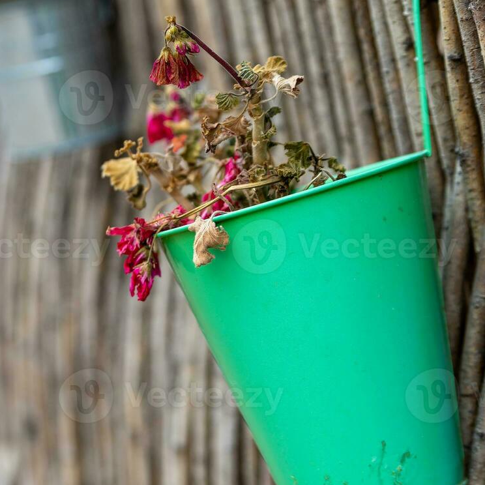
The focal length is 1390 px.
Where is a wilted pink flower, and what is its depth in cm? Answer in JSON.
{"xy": [138, 254], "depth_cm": 72.1}
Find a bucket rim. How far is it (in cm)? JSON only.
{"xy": [312, 190], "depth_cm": 69.5}
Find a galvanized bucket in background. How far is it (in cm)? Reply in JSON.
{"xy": [49, 58], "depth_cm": 101.6}
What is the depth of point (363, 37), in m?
0.835
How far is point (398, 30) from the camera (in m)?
0.801
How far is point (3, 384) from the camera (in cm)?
120.3
